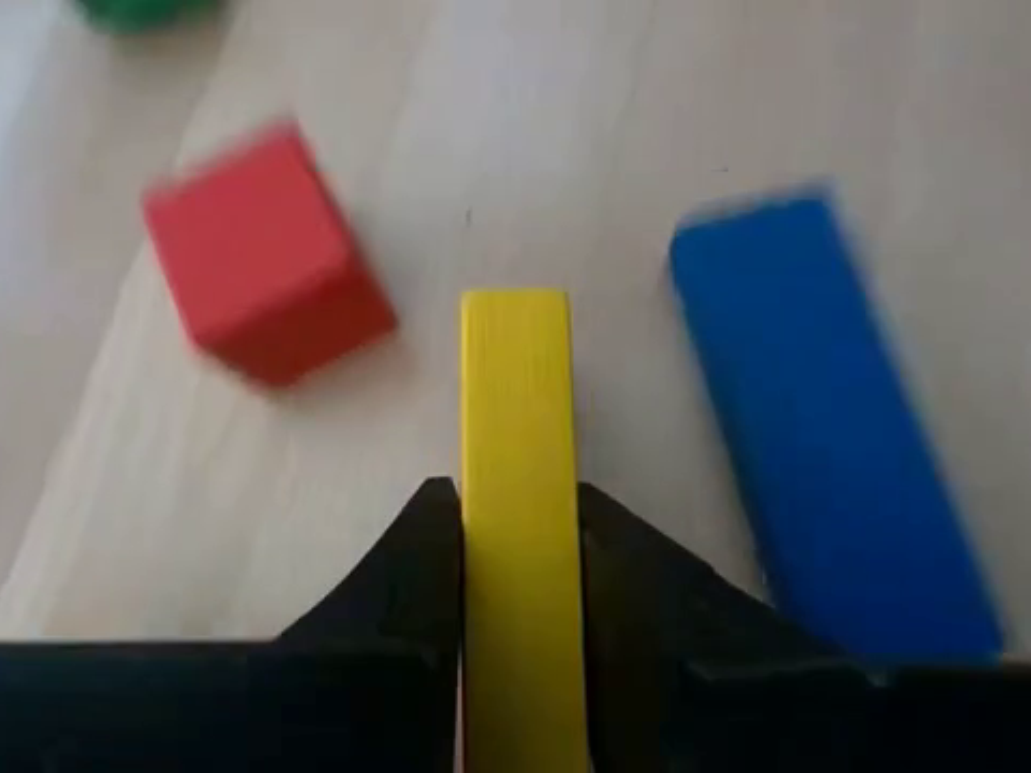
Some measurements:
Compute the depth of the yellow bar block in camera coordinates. 8.6 centimetres
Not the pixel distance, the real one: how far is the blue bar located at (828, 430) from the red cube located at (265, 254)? 8.7 centimetres
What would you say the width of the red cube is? 2.9 centimetres
